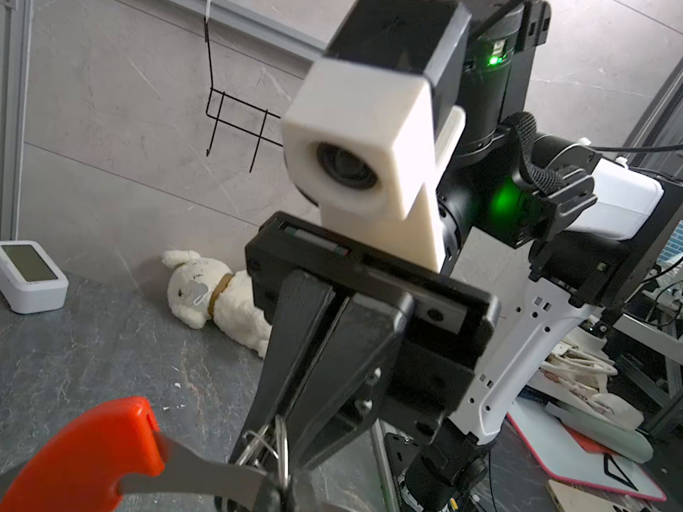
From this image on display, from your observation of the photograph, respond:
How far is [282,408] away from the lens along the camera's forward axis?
0.125 meters

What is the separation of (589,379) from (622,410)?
0.265 ft

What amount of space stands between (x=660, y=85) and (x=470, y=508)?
2.296ft

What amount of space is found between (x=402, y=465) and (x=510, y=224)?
0.465m

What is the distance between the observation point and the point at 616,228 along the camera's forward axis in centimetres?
42.4

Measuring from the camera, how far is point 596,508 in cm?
72.0

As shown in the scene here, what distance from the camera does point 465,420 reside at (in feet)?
1.641

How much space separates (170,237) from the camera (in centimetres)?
72.3

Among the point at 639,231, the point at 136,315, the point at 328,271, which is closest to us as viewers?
the point at 328,271

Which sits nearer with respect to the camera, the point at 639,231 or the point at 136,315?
the point at 639,231

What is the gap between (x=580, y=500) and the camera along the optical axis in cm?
71.9

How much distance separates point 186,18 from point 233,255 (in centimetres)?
37.6

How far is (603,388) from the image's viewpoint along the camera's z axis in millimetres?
979

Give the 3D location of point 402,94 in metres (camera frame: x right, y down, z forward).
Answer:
(0.012, -0.032, 0.088)

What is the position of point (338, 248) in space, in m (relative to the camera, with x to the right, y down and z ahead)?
(-0.002, -0.003, 0.160)

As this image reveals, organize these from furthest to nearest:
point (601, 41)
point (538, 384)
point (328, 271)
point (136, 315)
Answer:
1. point (538, 384)
2. point (601, 41)
3. point (136, 315)
4. point (328, 271)

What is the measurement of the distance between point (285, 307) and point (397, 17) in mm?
89

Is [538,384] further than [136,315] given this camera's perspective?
Yes

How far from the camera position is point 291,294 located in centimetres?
14.4

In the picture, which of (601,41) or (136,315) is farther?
(601,41)

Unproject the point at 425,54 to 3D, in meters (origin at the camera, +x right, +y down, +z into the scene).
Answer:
(0.017, -0.041, 0.090)

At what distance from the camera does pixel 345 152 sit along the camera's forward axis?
100 mm

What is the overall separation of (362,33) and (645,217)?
44.0 centimetres
